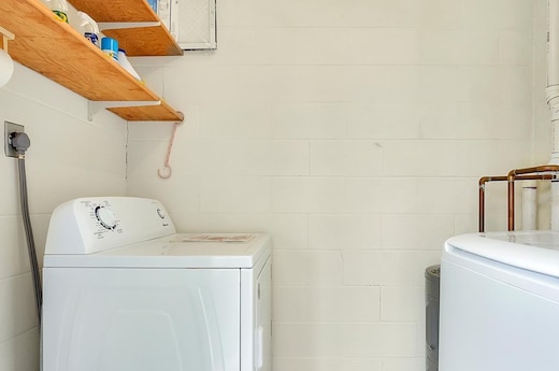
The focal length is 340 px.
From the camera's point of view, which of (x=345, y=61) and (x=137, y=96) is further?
(x=345, y=61)

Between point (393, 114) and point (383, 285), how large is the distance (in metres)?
0.86

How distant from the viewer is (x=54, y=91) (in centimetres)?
126

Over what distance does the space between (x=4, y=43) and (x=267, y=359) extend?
1.33 meters

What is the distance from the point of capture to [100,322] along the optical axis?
991 mm

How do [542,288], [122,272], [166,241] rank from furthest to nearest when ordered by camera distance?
[166,241]
[122,272]
[542,288]

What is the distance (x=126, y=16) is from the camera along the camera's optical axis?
143cm

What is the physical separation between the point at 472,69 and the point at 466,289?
1.31m

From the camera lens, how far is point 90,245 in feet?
3.37

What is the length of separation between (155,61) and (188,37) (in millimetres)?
212

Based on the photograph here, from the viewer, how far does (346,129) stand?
5.58 ft

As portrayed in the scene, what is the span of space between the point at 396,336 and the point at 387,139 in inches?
38.9

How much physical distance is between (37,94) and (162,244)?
2.14ft

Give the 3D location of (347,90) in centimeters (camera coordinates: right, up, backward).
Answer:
(35, 48, -171)

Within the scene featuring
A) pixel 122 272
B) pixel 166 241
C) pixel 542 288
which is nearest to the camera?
pixel 542 288

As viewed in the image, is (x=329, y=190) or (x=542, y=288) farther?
(x=329, y=190)

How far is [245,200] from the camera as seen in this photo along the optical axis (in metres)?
1.73

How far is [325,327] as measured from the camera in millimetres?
1689

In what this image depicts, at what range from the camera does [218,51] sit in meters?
1.75

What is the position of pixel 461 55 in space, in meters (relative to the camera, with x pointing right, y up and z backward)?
(0.92, 0.65, -1.69)

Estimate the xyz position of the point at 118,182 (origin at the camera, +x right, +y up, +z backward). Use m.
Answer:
(-0.79, 0.01, -1.70)

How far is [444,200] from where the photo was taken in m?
1.67
